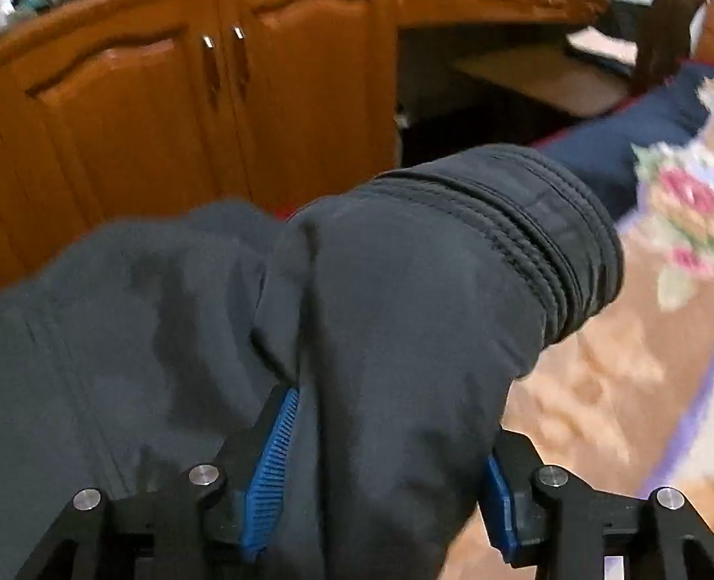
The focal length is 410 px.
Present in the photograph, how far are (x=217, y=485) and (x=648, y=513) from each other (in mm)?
83

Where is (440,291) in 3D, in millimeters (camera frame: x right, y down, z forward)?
(22, 1, 108)

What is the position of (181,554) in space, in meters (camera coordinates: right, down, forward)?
(-0.028, 0.042, 0.053)

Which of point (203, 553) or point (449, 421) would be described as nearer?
point (203, 553)

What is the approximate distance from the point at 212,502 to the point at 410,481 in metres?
0.043

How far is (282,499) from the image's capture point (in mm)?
86

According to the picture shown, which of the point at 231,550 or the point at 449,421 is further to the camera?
the point at 449,421

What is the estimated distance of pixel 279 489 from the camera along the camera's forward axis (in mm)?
85

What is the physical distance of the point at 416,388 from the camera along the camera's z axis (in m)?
0.095

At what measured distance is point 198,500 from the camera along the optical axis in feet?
0.217

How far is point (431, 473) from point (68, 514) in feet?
0.252

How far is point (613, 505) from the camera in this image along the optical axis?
6.3cm

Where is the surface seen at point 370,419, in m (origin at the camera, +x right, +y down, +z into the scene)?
(0.003, 0.029, 0.092)

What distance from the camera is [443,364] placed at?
0.098m

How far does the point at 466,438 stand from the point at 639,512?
0.043 meters

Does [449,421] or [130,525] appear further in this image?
[449,421]

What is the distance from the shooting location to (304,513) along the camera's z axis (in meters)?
0.087

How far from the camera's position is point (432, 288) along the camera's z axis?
109 millimetres

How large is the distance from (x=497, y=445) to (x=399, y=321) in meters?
0.039

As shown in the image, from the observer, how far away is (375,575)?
7.8cm

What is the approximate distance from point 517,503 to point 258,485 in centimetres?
5.0
